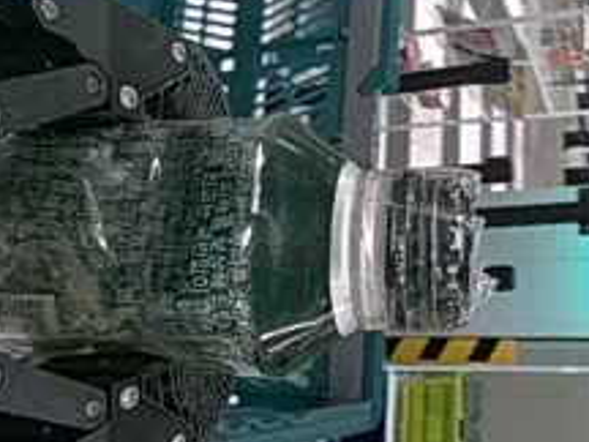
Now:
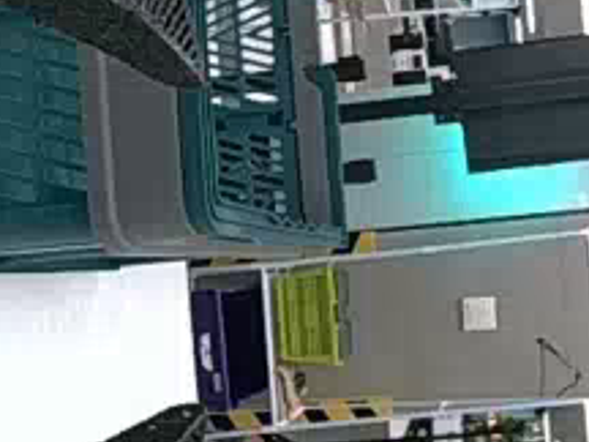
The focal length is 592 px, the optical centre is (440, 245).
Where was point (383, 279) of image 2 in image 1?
[519, 395]
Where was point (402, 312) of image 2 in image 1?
[537, 435]
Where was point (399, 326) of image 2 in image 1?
out of view
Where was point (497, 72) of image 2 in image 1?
out of view
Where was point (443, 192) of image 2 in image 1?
out of view
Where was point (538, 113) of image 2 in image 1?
out of view
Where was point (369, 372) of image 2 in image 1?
out of view
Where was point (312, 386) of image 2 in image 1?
out of view
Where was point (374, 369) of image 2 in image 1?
out of view
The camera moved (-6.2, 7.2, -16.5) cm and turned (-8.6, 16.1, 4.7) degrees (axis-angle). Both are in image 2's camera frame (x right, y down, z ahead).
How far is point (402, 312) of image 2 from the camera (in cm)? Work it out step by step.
Same point in image 1: (537, 435)
Lens distortion: small
With the camera's turn undone = (537, 435) rotated by (8.6, -16.1, -4.7) degrees = (380, 338)
Disparity in y = 338 - 312 = 26 px
Pixels from centre = 338 - 245 = 93 px
Depth = (focal length * move down - pixels from centre * move ahead) / disparity = (592 * 7.2 - 93 * (-16.5)) / 26 = (4262.4 - (-1534.5)) / 26 = 5796.9 / 26 = 223.0 cm
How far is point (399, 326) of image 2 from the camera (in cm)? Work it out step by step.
Same point in image 1: out of view, so can't triangulate
Depth ≈ 222.4 cm
